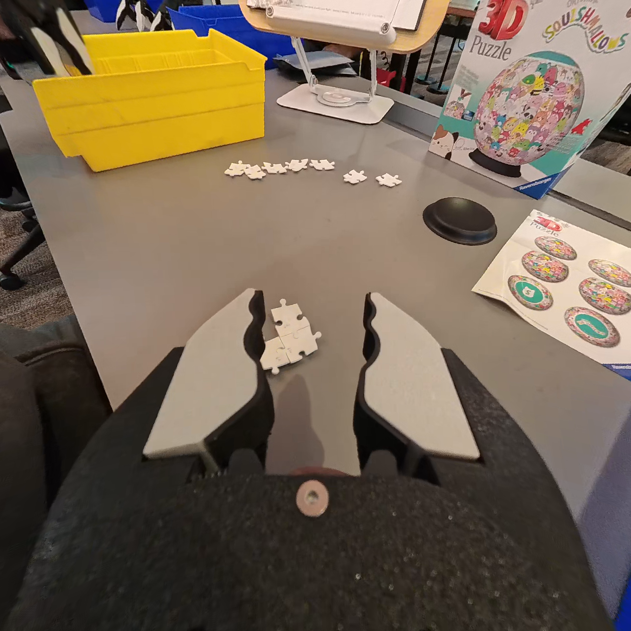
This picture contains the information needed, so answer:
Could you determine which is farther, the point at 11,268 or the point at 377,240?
the point at 11,268

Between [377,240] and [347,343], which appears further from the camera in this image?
[377,240]

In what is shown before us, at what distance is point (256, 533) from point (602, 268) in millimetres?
430

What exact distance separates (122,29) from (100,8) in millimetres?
178

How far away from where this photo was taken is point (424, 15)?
389 millimetres

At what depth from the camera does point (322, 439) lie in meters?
0.183

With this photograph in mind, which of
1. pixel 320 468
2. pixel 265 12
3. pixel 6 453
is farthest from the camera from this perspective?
pixel 265 12

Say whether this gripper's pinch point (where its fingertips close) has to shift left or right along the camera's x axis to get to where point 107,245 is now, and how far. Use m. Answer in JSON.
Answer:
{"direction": "left", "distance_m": 0.224}

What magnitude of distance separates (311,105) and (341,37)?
0.136 m

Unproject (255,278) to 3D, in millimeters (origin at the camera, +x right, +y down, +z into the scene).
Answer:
(-60, -37, 269)

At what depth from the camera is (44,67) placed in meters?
0.336

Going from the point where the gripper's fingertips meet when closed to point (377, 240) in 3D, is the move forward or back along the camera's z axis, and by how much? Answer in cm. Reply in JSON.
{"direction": "forward", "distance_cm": 16.9}

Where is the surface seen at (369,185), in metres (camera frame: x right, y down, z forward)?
(0.078, -0.188, 0.385)

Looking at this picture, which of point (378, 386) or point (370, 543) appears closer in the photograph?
point (370, 543)

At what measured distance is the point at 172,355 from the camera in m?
0.086

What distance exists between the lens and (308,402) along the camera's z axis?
198 millimetres

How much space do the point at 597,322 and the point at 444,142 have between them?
1.132 feet

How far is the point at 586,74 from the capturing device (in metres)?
0.290

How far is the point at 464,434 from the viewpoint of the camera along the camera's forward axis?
0.064 meters

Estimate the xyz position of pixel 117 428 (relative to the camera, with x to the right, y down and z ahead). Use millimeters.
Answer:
(-48, 27, 64)

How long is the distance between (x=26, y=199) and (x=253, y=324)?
198.4 centimetres

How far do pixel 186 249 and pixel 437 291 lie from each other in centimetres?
26.9

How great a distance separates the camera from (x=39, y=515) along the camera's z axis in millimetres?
192

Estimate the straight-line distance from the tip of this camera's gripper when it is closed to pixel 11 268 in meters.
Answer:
1.635

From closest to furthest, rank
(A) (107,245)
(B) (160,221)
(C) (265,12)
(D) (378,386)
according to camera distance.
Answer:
(D) (378,386)
(A) (107,245)
(B) (160,221)
(C) (265,12)

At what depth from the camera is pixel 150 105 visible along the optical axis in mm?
346

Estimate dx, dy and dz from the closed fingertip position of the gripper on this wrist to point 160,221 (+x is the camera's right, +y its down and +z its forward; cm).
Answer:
(-18.4, -10.2, 17.2)
